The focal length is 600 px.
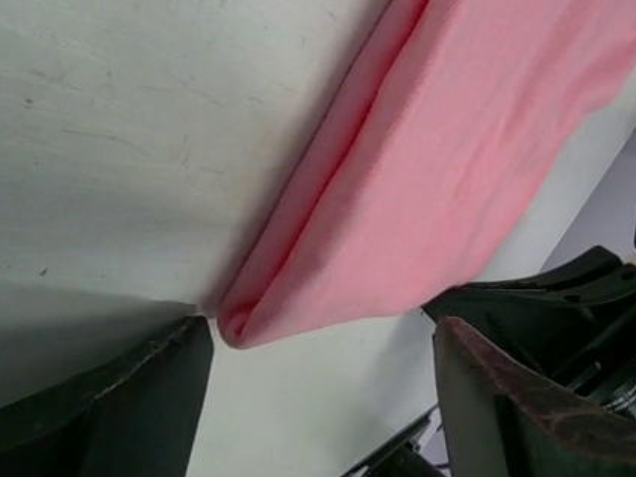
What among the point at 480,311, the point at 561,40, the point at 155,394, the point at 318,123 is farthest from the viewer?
the point at 480,311

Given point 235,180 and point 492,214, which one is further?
point 492,214

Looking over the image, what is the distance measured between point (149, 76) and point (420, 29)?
0.217 feet

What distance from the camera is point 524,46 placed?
182 millimetres

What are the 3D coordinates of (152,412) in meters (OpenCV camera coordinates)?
(-0.032, 0.033, 0.113)

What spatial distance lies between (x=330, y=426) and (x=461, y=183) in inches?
6.98

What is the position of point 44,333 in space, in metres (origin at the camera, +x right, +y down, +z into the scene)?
(-0.050, 0.018, 0.110)

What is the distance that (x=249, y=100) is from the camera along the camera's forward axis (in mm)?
118

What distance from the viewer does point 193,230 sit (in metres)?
0.128

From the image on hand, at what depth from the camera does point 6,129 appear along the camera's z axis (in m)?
0.082

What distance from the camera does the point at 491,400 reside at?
0.092 meters

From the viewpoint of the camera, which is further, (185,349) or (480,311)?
(480,311)

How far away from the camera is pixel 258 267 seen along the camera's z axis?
5.87 inches

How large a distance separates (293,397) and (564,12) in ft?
0.575

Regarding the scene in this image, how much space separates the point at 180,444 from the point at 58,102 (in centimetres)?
8.1

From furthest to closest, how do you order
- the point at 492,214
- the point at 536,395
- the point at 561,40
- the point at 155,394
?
the point at 492,214, the point at 561,40, the point at 155,394, the point at 536,395

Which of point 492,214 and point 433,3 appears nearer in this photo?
point 433,3

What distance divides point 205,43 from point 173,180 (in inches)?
1.05

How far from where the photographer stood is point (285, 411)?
250 millimetres

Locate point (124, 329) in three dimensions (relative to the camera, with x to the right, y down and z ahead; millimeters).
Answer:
(-42, 20, 129)

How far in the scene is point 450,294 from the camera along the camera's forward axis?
1.030ft

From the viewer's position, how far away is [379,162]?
0.144 m

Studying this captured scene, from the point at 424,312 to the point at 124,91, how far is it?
0.280 metres
